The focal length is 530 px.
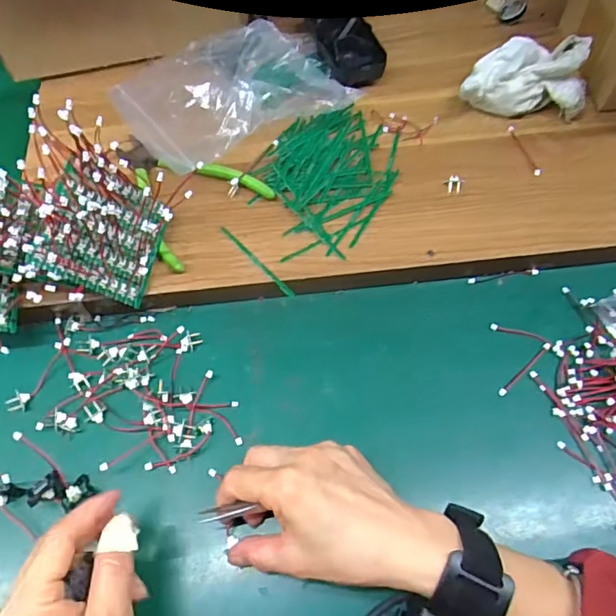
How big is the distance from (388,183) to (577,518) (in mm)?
285

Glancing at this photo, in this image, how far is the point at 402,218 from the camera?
1.415ft

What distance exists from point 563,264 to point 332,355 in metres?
0.204

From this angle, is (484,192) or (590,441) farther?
(484,192)

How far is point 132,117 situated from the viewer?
1.569 ft

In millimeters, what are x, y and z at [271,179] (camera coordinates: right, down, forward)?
(-30, -108, 442)

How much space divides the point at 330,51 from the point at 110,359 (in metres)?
0.345

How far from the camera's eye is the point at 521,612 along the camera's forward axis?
283 millimetres

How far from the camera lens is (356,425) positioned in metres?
0.386

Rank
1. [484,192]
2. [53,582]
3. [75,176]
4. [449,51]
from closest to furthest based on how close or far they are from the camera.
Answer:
[53,582] → [75,176] → [484,192] → [449,51]

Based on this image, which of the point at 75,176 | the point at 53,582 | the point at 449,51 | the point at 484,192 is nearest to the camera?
the point at 53,582

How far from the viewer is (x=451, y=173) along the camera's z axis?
0.449m

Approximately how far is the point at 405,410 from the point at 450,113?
27.6 centimetres

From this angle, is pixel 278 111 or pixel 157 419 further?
pixel 278 111

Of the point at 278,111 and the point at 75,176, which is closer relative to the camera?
the point at 75,176

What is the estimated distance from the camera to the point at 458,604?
27.3cm

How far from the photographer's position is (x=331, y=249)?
41.6 cm

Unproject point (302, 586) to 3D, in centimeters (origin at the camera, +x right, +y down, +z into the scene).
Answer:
(-0.3, 17.5, 33.1)

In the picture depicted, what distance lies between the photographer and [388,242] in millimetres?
421

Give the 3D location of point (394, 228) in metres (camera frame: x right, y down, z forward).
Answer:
(0.070, -0.064, 0.427)

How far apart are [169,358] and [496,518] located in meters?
0.257

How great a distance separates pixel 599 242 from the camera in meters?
0.428

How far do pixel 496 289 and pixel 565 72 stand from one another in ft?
0.627
